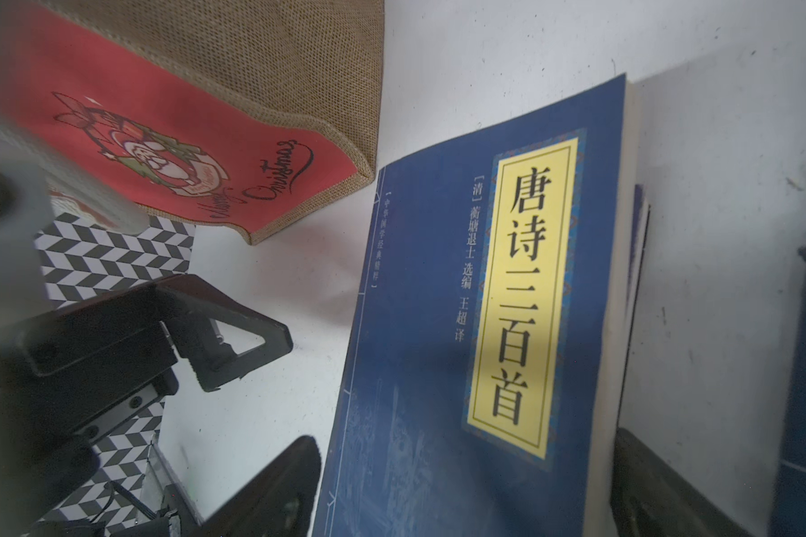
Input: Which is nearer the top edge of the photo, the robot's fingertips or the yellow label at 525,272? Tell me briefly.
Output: The yellow label at 525,272 is nearer the top of the photo than the robot's fingertips.
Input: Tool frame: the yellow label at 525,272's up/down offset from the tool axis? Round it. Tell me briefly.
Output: Target offset 0.05 m up.
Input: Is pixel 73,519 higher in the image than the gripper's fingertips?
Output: No.
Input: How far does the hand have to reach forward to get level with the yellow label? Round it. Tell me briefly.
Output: 0.02 m in the pointing direction.
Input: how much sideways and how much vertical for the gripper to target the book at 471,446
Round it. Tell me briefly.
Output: 0.01 m right and 0.00 m up, then it's aligned.
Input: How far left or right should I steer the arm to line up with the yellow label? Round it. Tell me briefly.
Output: I'd say 0.03 m right.
